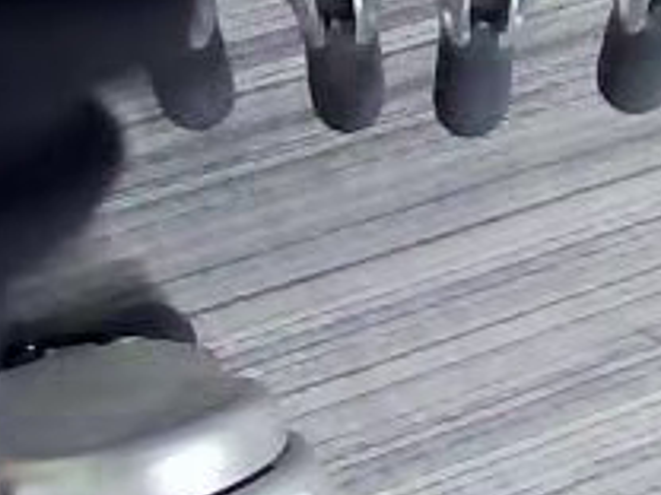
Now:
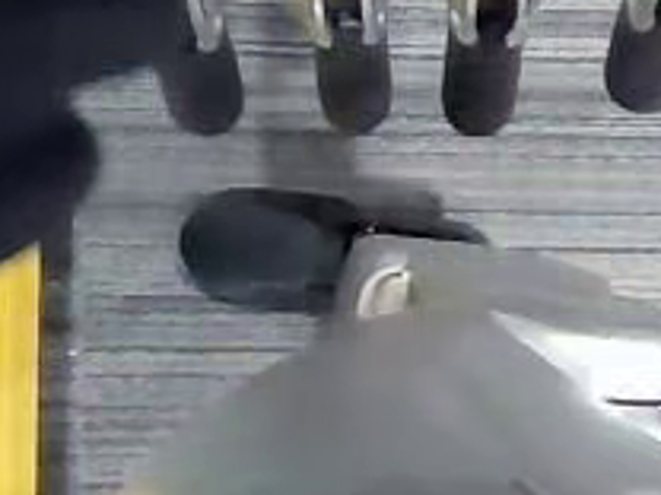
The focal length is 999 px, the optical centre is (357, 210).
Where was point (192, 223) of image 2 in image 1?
out of view
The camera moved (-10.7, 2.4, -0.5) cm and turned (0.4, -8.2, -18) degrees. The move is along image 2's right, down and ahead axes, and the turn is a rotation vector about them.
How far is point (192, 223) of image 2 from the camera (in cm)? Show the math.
Same point in image 1: out of view, so can't triangulate
Estimated depth ≈ 56.5 cm
